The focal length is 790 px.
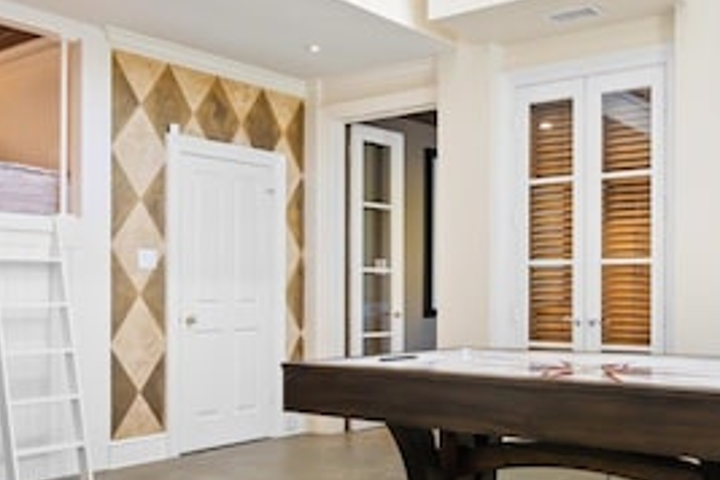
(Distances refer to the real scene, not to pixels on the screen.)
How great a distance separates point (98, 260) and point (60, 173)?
0.58m

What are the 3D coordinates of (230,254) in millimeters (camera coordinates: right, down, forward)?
(-897, 118, 6246)

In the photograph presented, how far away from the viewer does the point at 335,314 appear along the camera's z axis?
6566 millimetres

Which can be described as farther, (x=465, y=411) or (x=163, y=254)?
(x=163, y=254)

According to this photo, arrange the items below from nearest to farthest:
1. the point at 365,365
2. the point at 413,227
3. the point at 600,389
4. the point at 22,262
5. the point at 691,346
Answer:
the point at 600,389, the point at 365,365, the point at 691,346, the point at 22,262, the point at 413,227

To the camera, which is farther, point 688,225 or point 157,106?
point 157,106

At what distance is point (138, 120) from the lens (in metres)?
5.87

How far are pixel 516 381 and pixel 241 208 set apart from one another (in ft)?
13.5

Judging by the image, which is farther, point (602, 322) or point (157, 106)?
point (157, 106)

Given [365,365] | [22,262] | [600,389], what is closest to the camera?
[600,389]

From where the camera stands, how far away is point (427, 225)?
865 centimetres

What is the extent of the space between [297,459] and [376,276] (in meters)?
1.84

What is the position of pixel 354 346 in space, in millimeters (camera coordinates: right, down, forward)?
(-2, 879, 6646)

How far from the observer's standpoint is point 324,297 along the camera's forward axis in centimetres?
653

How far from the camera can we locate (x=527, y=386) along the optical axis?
2495 mm

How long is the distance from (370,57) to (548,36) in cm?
140

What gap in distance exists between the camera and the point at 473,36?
5317 millimetres

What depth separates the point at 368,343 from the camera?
6.79m

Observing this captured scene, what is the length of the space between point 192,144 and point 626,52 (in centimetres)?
313

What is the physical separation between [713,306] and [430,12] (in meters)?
2.53

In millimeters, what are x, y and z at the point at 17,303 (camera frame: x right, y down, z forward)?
(-1970, 391, 5316)

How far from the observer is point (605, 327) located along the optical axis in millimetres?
4808

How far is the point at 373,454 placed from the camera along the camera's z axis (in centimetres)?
561
